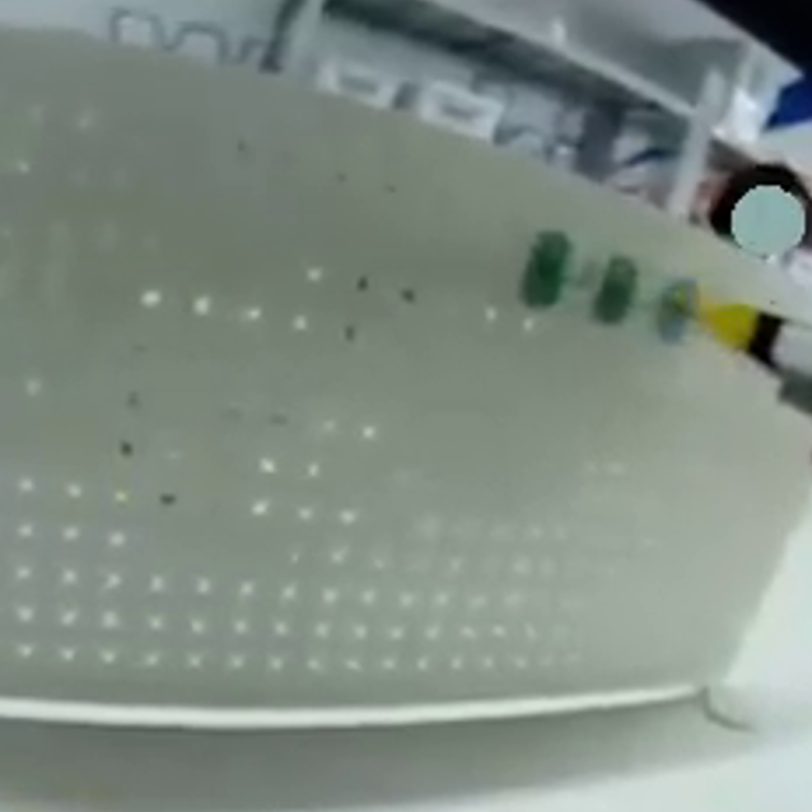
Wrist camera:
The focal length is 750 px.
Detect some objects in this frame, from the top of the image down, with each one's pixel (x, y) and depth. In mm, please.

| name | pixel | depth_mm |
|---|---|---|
| green plastic piece | [547, 267] | 403 |
| green plastic piece | [621, 278] | 428 |
| green plastic piece | [677, 306] | 456 |

